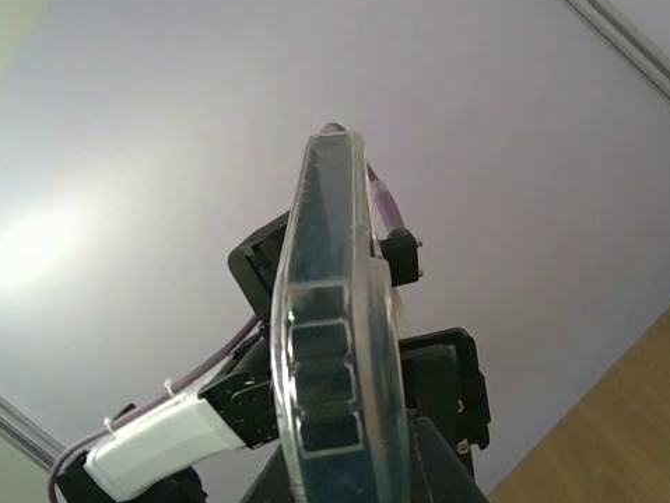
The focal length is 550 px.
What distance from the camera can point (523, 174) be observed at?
776 mm

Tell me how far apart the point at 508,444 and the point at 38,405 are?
29.00 inches

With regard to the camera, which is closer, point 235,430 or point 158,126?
point 235,430

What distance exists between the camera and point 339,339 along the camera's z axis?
62mm

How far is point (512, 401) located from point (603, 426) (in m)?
0.166

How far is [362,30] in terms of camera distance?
76.5 cm

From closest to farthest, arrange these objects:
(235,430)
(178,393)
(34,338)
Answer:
(235,430)
(178,393)
(34,338)

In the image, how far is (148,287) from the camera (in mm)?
829

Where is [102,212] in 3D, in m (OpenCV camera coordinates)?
(-0.341, -0.057, 0.817)

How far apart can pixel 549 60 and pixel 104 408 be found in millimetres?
841

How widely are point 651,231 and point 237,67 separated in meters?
0.639

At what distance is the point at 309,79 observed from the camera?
30.59 inches

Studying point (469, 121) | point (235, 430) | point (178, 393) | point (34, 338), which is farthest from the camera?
point (34, 338)

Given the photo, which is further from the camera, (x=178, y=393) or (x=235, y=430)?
(x=178, y=393)

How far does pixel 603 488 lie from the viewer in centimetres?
59.3

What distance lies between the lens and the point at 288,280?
68mm

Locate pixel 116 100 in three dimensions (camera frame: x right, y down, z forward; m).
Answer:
(-0.311, -0.216, 0.795)

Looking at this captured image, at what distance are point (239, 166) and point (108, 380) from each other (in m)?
0.390

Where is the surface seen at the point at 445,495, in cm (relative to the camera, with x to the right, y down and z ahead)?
(1.3, 2.9, 6.5)

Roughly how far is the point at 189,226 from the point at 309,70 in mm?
283

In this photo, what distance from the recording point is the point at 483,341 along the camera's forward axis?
81.1cm

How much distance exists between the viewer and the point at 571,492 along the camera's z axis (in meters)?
0.630

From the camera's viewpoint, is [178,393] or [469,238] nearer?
[178,393]
